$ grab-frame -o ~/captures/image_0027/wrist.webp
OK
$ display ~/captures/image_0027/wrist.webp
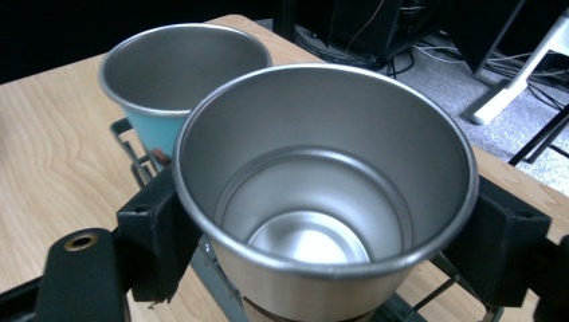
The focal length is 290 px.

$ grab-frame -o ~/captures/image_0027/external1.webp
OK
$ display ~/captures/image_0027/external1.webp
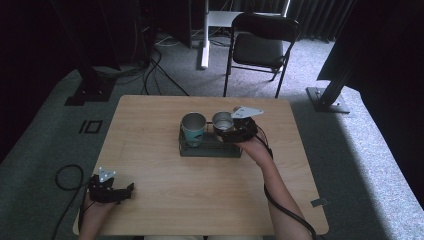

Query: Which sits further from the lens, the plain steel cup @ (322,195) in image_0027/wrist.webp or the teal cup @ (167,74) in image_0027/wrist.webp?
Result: teal cup
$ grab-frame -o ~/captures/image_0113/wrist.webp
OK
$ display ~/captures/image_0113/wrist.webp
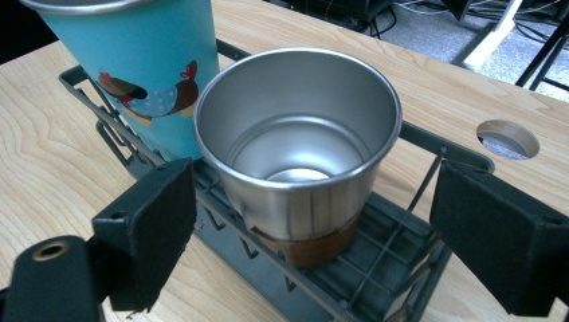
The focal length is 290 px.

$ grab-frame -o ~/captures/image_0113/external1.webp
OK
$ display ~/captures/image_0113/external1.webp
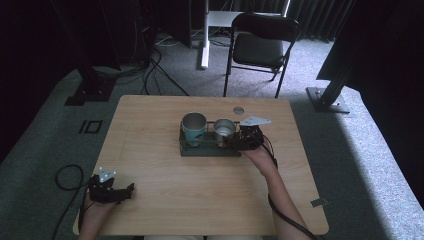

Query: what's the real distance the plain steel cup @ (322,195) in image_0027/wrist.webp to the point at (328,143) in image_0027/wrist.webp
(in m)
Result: 0.025
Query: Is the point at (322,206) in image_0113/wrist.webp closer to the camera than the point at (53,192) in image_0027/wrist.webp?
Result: Yes
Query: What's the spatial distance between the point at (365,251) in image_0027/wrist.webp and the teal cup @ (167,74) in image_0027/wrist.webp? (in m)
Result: 0.157
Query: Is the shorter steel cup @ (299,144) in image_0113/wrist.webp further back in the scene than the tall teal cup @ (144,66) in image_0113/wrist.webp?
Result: Yes
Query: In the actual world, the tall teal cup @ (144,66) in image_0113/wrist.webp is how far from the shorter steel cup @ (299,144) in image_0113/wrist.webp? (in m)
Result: 0.093
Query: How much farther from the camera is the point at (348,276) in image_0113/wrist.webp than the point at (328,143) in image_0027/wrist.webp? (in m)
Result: 0.050
